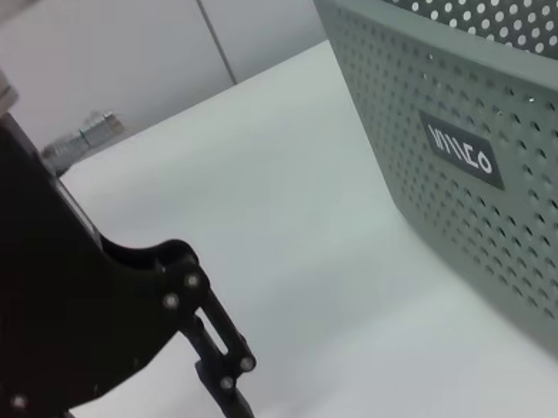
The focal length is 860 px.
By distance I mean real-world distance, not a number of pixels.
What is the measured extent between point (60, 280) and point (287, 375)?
0.520 feet

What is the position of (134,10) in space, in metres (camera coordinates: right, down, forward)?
(-0.120, -0.166, 0.736)

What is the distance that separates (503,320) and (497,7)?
204mm

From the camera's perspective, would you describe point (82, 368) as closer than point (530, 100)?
No

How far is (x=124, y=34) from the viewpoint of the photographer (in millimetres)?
742

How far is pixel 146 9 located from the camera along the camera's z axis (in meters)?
0.738

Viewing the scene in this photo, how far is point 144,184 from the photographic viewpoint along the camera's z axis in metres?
0.659

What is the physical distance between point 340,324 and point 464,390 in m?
0.086

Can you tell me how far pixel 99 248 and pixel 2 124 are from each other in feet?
0.167

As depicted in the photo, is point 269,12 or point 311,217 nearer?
point 311,217

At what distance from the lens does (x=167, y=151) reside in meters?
0.693

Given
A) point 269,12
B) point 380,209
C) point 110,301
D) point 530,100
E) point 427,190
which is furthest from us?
point 269,12

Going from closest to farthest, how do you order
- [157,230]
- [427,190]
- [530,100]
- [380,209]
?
[530,100], [427,190], [380,209], [157,230]

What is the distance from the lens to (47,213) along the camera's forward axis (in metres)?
0.285

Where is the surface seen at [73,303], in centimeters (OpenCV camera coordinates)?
(-6.8, 3.1, 29.7)

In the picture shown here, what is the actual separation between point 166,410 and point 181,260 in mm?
145

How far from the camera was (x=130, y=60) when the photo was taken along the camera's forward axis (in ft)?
2.469

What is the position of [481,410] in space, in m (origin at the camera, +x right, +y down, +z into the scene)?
(0.084, 0.083, 0.355)

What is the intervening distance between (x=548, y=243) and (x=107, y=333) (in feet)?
0.515

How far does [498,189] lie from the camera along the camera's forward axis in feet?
1.030

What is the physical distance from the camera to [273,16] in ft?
2.530

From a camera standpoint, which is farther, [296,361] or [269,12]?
[269,12]

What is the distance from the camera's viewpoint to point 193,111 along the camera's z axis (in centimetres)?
74.4
